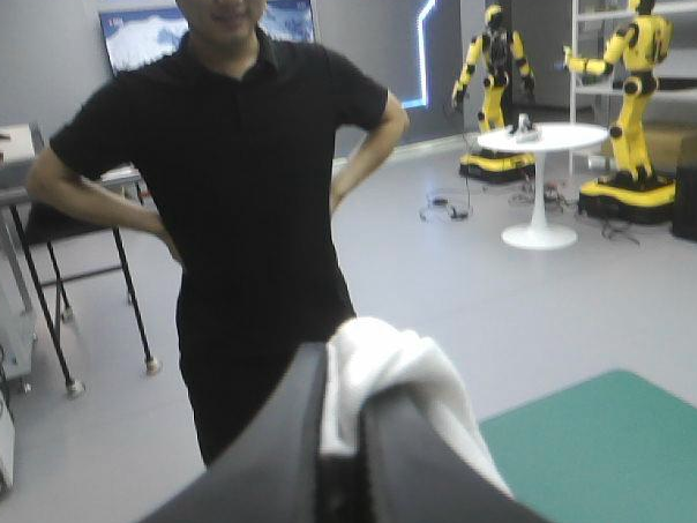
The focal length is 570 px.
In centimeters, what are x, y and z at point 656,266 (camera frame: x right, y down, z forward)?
(169.2, 2.2, 321.6)

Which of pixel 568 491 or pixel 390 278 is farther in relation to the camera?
pixel 390 278

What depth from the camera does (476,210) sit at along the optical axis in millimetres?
4375

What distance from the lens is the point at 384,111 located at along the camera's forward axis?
1.181 m

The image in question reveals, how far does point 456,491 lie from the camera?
6.9cm

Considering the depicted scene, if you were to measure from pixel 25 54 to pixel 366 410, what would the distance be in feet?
18.362

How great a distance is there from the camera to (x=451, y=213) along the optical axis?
4348 mm

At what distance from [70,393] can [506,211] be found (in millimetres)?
3090

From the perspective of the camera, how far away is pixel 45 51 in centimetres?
471.0

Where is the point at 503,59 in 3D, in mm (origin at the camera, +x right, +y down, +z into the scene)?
(1344, -1756, 4922)

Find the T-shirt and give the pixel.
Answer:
[395,360]

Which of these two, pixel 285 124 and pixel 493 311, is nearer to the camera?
pixel 285 124

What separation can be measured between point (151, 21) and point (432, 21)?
2.795 meters

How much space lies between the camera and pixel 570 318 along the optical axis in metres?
2.794

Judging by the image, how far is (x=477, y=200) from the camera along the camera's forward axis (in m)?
4.606

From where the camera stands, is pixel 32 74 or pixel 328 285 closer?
pixel 328 285

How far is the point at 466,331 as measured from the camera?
2.766 meters

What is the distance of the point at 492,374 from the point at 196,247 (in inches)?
67.09
